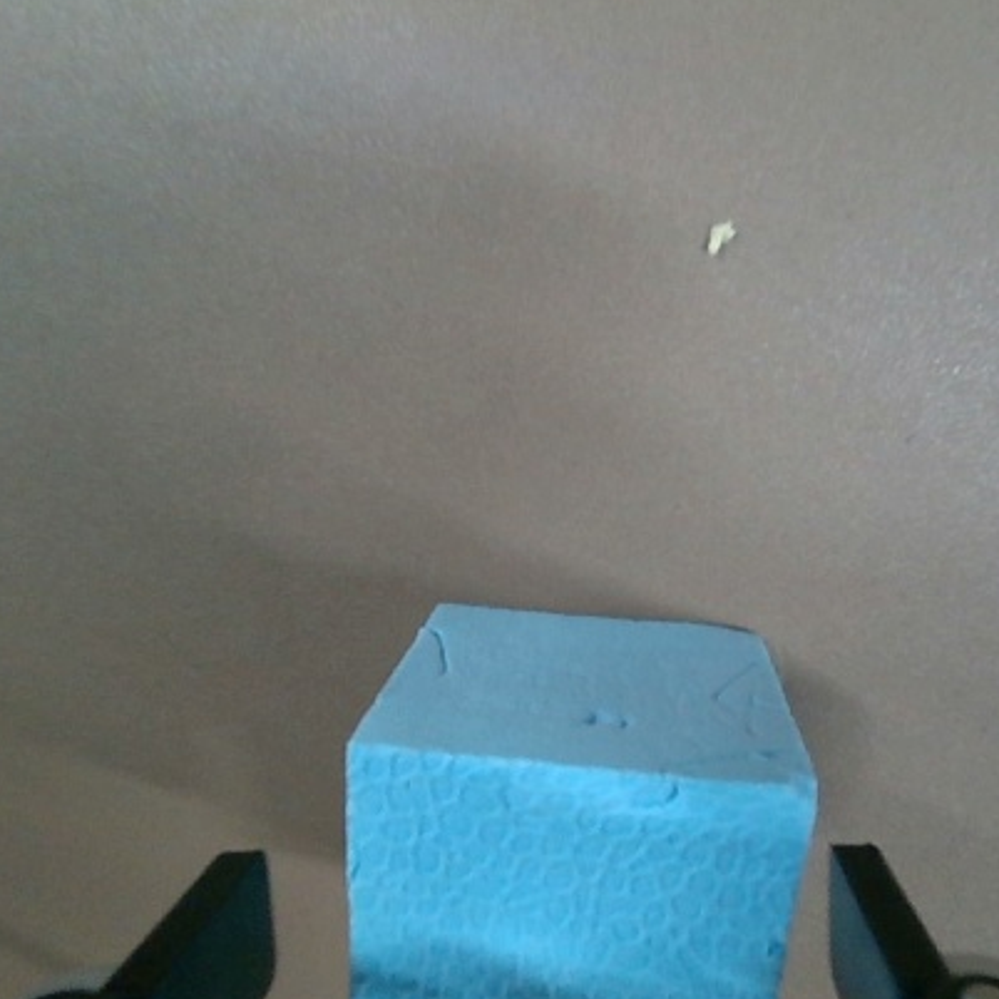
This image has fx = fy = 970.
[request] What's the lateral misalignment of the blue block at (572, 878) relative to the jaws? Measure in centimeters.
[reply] 0.5cm right.
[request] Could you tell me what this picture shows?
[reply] A blue foam-like block sits between two dark gripper fingers on a plain brownish-grey surface, with a tiny pale fleck lying farther away.
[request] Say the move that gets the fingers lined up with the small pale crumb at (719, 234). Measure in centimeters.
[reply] 2.8cm right, then 10.6cm up.
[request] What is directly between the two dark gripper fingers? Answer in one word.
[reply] Block
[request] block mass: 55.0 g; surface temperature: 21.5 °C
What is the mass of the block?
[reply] 55.0 g
